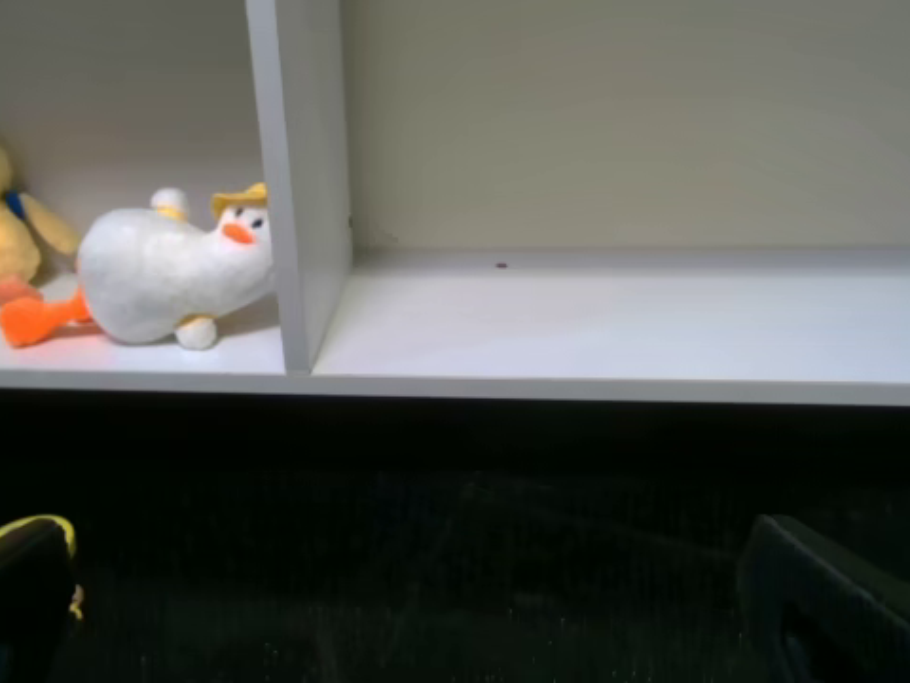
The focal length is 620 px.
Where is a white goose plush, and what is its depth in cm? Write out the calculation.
Pixel: (169, 276)
Endpoints: (130, 209), (138, 342)
Span in pixels = sqrt((138 - 130)^2 + (342 - 209)^2) = 133 px
True span ≈ 7.4 cm
Depth = focal length * true span / span in pixels = 620 * 7.4 / 133 = 34.5 cm
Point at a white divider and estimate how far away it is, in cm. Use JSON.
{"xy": [308, 114], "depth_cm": 31.6}
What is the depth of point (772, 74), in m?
0.421
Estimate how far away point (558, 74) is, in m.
0.429
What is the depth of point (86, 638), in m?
0.292
